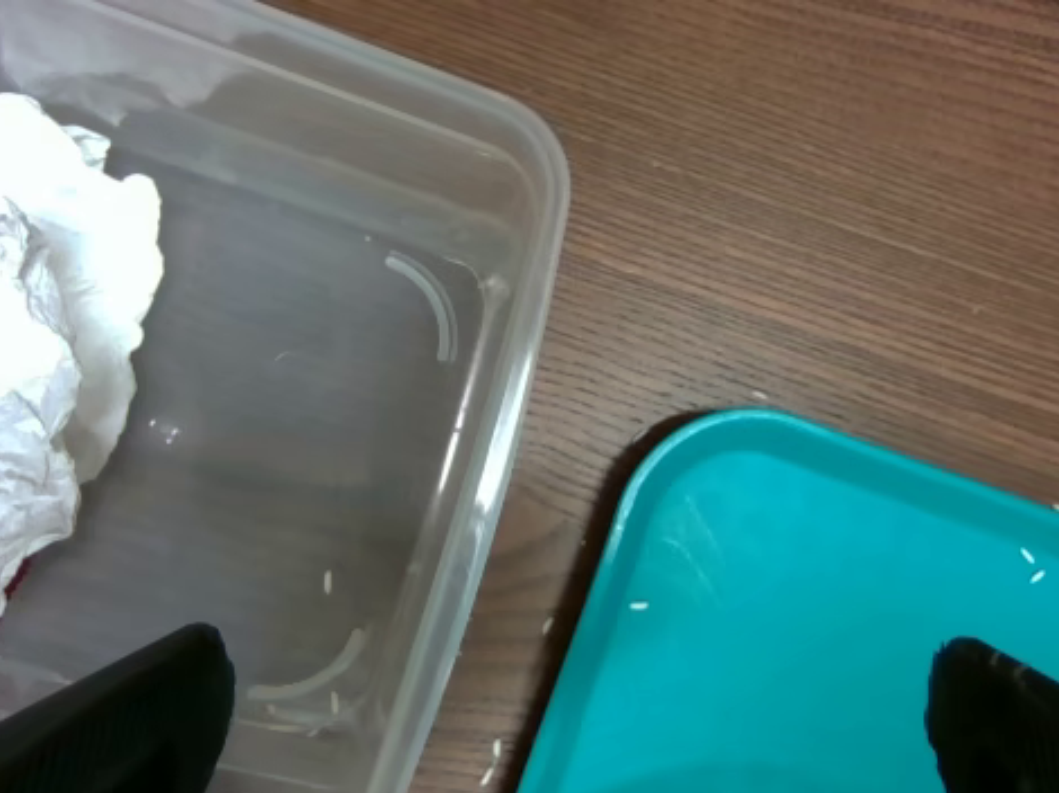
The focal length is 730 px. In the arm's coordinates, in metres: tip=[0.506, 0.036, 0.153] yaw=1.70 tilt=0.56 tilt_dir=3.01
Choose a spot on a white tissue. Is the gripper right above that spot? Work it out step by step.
White tissue: pixel (7, 237)
Going straight down, the gripper lands at: (506, 545)
Offset right in the picture ≈ -0.131 m
Offset up in the picture ≈ 0.083 m
Picture right, in the arm's axes = (cos(yaw), sin(yaw)) = (cos(1.70), sin(1.70)) = (-0.129, 0.992)
Picture up, in the arm's axes = (-sin(yaw), cos(yaw)) = (-0.992, -0.129)
Move = offset right · picture right + offset up · picture up = -0.131 · (-0.129, 0.992) + 0.083 · (-0.992, -0.129) = (-0.065, -0.141) m
Target = tip + move = (0.506, 0.036) + (-0.065, -0.141) = (0.441, -0.105) m
Distance to move = √((-0.065)² + (-0.141)²) = 0.155 m
Lined up (within 0.02 m)? 0.155 ≥ 0.02, so no
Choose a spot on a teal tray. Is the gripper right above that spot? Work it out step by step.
Teal tray: pixel (810, 555)
Going straight down, the gripper lands at: (506, 545)
Offset right in the picture ≈ 0.107 m
Offset up in the picture ≈ -0.004 m
Picture right, in the arm's axes = (cos(yaw), sin(yaw)) = (cos(1.70), sin(1.70)) = (-0.129, 0.992)
Picture up, in the arm's axes = (-sin(yaw), cos(yaw)) = (-0.992, -0.129)
Move = offset right · picture right + offset up · picture up = 0.107 · (-0.129, 0.992) + (-0.004) · (-0.992, -0.129) = (-0.010, 0.107) m
Target = tip + move = (0.506, 0.036) + (-0.010, 0.107) = (0.496, 0.143) m
Distance to move = √((-0.010)² + 0.107²) = 0.107 m
Lined up (within 0.02 m)? 0.107 ≥ 0.02, so no
